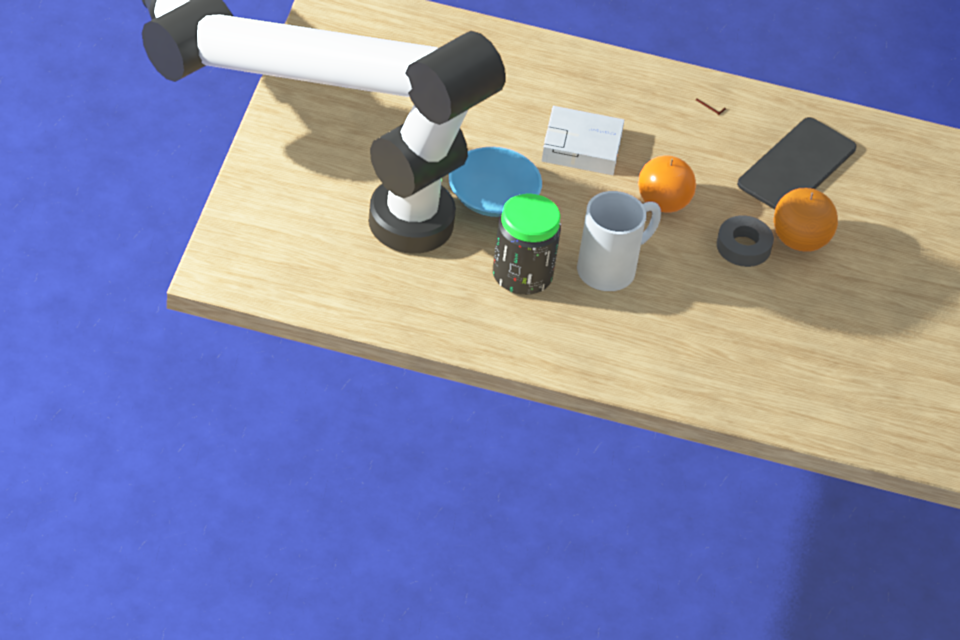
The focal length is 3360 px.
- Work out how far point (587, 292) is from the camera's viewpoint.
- 12.7ft
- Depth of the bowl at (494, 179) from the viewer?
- 13.1ft
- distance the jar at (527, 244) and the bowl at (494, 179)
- 0.7ft
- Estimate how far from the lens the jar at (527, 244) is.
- 12.5ft
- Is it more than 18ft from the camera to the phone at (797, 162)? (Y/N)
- N
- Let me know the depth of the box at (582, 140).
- 13.1ft
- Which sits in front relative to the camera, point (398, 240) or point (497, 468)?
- point (398, 240)
